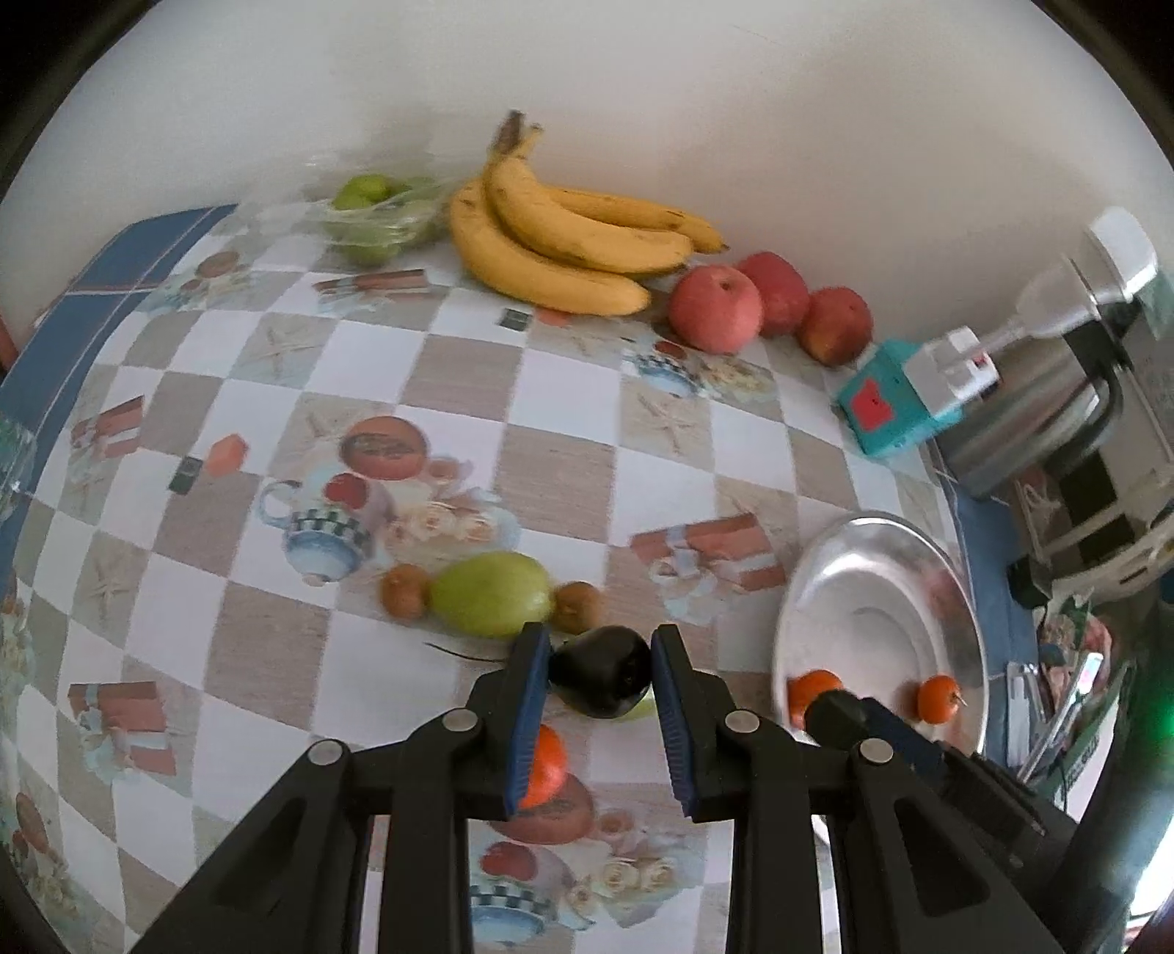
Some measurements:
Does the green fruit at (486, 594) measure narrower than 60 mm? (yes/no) Yes
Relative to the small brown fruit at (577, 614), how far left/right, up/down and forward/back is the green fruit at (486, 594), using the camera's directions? Left 37 mm, up 12 mm and back 18 mm
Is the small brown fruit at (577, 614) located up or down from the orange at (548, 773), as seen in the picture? Up
